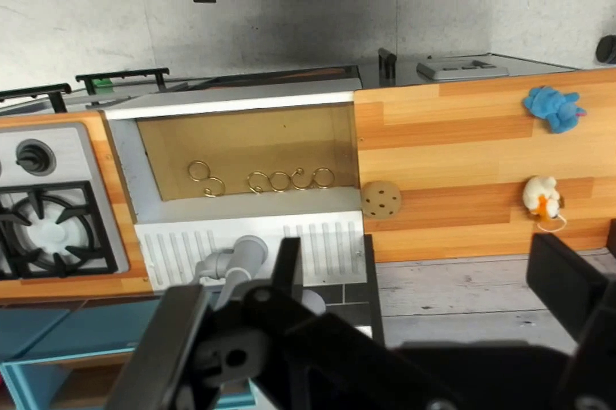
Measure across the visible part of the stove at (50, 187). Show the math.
True span ≈ 21.7 cm
Edge pixels: (46, 126), (56, 276)
Span in pixels = √((56 − 46)² + (276 − 126)²) = 150 px
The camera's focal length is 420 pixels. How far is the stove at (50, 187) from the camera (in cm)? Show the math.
Depth = focal length × true span / span in pixels = 420 × 21.7 / 150 = 60.8 cm
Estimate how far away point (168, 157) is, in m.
0.664
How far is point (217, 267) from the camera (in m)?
0.560
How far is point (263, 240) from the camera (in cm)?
60.9
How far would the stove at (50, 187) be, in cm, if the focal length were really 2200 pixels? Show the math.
Depth = focal length × true span / span in pixels = 2200 × 21.7 / 150 = 318.3 cm
